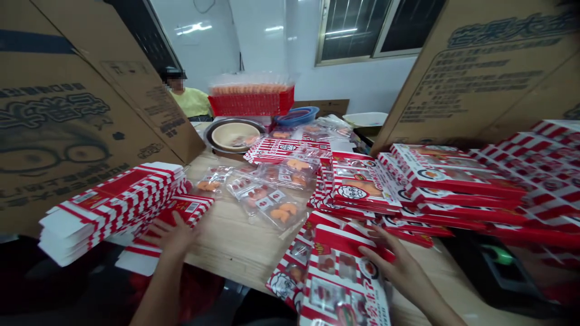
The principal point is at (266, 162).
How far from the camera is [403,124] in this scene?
0.38 m

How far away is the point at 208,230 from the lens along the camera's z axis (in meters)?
0.42

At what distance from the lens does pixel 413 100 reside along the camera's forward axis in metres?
0.33

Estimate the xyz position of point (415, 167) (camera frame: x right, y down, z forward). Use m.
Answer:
(0.316, 0.015, 0.302)

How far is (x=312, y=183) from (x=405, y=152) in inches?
10.75

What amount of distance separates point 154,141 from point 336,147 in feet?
2.65

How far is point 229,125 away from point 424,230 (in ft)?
2.77

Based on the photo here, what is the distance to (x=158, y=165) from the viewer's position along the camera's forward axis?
0.46m

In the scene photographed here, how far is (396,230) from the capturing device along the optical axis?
0.35 meters

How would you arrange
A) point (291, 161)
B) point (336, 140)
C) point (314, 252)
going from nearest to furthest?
1. point (314, 252)
2. point (291, 161)
3. point (336, 140)

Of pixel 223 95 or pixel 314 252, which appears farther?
pixel 223 95

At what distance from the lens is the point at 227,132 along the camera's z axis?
2.571ft

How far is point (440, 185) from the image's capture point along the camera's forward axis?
268mm

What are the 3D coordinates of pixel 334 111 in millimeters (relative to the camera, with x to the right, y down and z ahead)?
(929, -907, 1927)

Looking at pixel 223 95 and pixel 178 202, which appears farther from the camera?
pixel 223 95

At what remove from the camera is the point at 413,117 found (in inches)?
13.93

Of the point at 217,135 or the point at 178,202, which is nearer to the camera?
the point at 178,202

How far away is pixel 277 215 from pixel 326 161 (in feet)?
0.96

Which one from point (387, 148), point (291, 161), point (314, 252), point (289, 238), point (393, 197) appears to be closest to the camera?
point (314, 252)

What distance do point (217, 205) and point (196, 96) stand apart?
1703 millimetres

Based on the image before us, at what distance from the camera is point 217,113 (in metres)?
0.89

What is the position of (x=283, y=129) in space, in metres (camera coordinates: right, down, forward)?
(0.109, -0.268, 0.878)

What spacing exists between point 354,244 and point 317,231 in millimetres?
73
